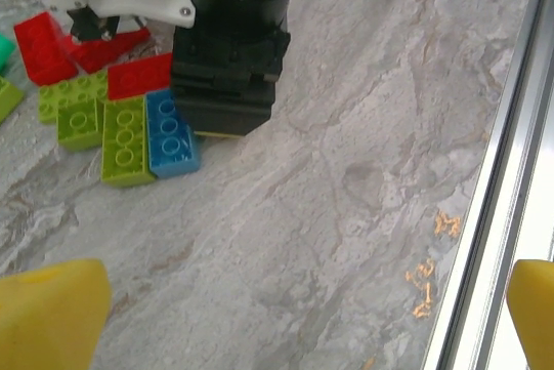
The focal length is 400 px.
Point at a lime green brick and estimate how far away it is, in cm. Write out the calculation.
Pixel: (124, 135)
Edge pixels: (118, 100), (129, 186)
Size in the image = sqrt((129 - 118)**2 + (186 - 100)**2) = 87 px
Physical size ~ 6.7 cm
Distance = focal length * physical size / size in the image = 400 * 6.7 / 87 = 30.8 cm
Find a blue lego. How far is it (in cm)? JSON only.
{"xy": [174, 152], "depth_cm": 28.5}
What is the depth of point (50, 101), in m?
0.326
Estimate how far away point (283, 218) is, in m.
0.281
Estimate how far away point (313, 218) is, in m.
0.280
